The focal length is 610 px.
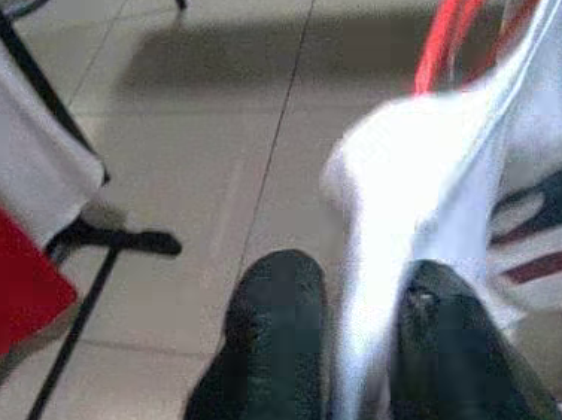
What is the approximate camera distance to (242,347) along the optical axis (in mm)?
67

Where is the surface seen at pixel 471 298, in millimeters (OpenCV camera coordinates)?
(25, 12, 79)

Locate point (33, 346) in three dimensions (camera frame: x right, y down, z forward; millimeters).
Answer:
(-428, 238, 1051)

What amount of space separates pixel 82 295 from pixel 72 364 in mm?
127

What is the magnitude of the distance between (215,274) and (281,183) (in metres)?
0.21

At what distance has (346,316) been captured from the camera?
0.257 ft

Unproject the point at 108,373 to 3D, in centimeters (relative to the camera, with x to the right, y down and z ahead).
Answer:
(-28.1, 26.7, 98.4)

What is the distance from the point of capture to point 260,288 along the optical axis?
7.6cm

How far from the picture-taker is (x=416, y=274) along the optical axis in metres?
0.09

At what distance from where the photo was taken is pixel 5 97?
82.4 centimetres

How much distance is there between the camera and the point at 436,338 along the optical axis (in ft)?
0.23

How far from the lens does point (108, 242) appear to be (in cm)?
111.6

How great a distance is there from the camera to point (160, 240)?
1.08 meters

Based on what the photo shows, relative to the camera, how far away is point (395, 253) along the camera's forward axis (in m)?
0.09
